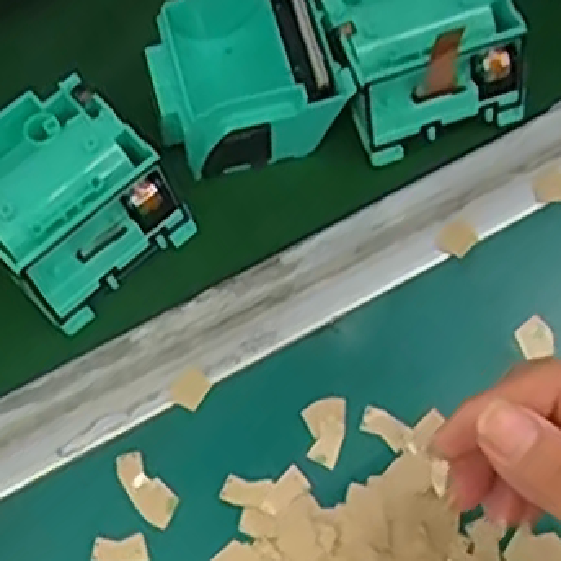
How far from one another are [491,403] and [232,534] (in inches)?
5.29

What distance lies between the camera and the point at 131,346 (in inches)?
15.76

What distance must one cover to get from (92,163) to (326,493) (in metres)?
0.16

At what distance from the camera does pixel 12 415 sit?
1.267ft

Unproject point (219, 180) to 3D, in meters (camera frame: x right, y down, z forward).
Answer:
(-0.027, -0.044, 0.435)

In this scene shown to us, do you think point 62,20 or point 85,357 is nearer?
point 85,357

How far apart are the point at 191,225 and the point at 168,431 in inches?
3.56

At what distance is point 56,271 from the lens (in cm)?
39.5

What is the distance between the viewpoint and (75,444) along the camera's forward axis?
0.38m

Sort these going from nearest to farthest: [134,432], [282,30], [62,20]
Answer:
[134,432] → [282,30] → [62,20]

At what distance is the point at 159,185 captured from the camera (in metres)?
0.40

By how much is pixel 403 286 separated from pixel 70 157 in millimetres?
146

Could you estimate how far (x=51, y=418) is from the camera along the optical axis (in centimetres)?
38.6

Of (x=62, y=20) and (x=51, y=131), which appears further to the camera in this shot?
(x=62, y=20)

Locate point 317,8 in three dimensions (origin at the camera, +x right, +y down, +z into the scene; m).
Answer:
(0.016, -0.115, 0.424)

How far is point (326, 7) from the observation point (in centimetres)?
42.2

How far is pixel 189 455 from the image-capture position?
0.38 metres

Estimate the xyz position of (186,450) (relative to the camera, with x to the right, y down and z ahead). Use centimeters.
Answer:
(-3.7, 6.7, 37.7)

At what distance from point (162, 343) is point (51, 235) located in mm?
62

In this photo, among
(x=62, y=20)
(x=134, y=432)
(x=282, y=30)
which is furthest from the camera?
(x=62, y=20)

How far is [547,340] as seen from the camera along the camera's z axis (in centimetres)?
39.6

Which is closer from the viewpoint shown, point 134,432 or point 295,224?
point 134,432

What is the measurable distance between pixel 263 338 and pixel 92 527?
101mm
